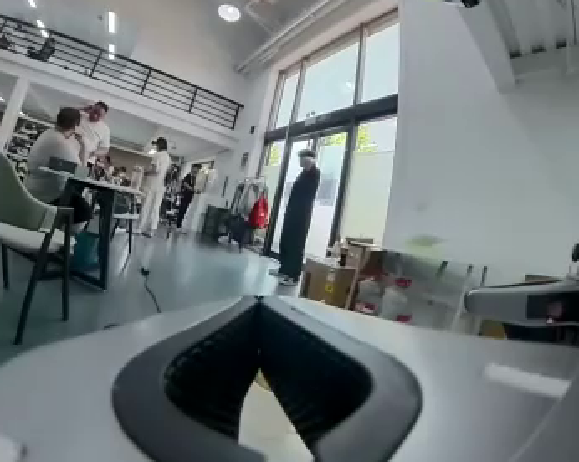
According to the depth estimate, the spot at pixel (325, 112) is 434cm from the camera.
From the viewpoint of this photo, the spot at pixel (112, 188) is 151cm away.
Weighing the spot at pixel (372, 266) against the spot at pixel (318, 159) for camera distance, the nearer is the spot at pixel (372, 266).
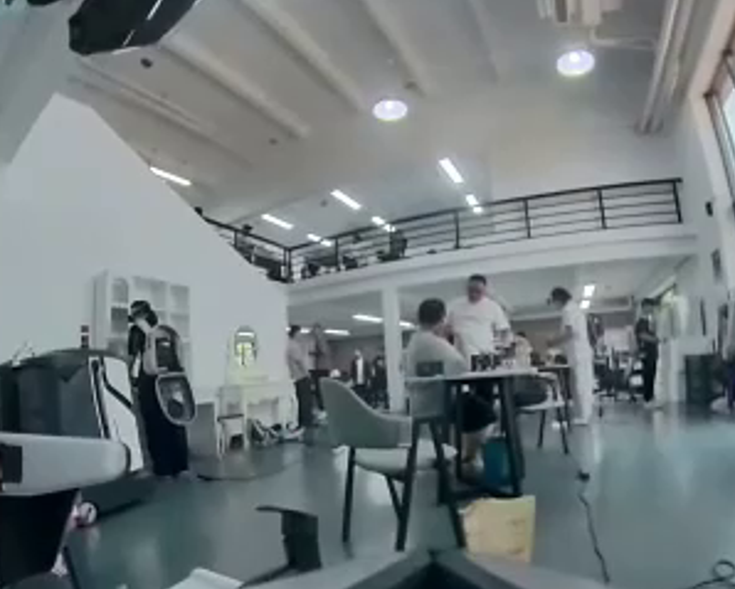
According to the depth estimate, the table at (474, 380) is 198cm from the camera.
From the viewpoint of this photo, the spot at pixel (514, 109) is 654cm away.
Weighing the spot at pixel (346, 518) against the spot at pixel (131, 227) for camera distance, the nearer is the spot at pixel (346, 518).
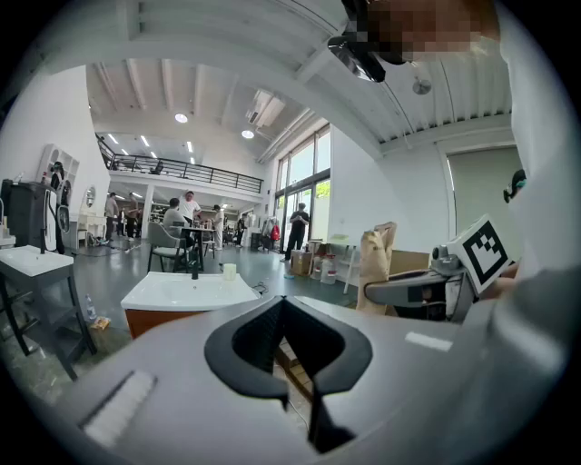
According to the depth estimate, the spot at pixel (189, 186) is 521cm from the camera.
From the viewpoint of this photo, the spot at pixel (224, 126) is 565cm away.
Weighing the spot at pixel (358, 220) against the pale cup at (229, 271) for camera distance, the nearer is the pale cup at (229, 271).
